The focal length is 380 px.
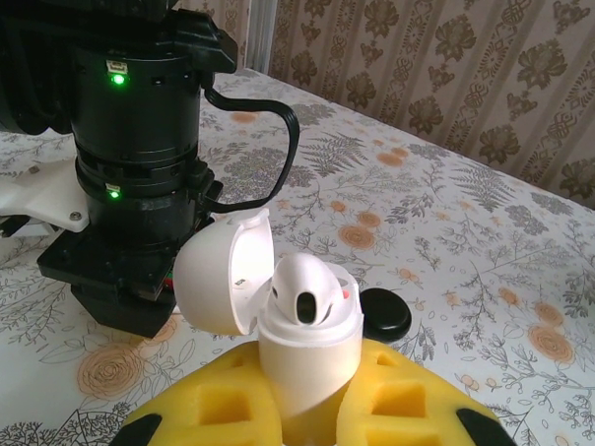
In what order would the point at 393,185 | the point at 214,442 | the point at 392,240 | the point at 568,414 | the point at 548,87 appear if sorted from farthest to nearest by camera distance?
the point at 548,87
the point at 393,185
the point at 392,240
the point at 568,414
the point at 214,442

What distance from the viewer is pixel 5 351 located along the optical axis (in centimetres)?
24.6

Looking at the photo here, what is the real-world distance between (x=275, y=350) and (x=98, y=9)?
0.410 ft

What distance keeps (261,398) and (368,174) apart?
490 mm

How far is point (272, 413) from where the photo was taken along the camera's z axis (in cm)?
6.1

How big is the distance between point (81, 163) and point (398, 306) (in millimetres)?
248

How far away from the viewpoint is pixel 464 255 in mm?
422

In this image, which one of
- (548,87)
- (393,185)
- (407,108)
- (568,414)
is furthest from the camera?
(407,108)

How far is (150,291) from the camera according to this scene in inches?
7.64

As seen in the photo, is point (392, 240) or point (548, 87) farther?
point (548, 87)

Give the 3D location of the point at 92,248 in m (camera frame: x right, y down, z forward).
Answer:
(-0.109, 0.014, 0.203)

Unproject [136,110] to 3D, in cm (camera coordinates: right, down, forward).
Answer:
(-6.5, -4.6, 15.6)

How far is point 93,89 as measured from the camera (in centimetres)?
15.0

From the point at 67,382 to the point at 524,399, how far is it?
0.323 metres

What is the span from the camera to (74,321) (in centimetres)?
27.3

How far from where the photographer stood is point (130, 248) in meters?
0.203

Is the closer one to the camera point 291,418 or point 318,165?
point 291,418

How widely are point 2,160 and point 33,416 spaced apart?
1.003ft

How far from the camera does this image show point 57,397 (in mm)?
230

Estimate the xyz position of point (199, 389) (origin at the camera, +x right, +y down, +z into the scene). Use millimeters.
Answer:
(-17, 29, 67)

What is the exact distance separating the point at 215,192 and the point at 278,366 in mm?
198

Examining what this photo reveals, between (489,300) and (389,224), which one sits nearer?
(489,300)

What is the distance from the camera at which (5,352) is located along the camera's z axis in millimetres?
246
